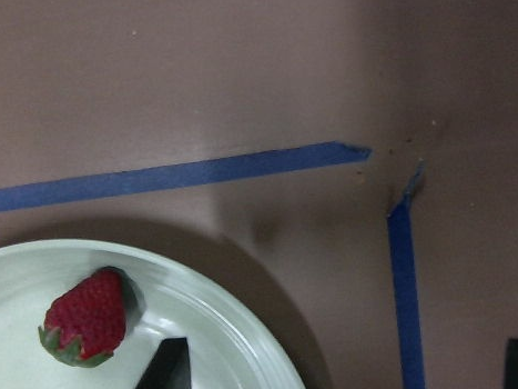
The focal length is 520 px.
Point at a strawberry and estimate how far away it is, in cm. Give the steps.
Position in the image: (82, 331)
Endpoints: (70, 290), (112, 350)
Apparent span = sqrt((112 - 70)**2 + (350 - 290)**2) = 73 px
Actual span ~ 2.9 cm
Depth = focal length * actual span / apparent span = 520 * 2.9 / 73 = 20.7 cm
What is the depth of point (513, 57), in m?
0.212
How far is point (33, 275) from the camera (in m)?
0.212
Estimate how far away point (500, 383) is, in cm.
23.2
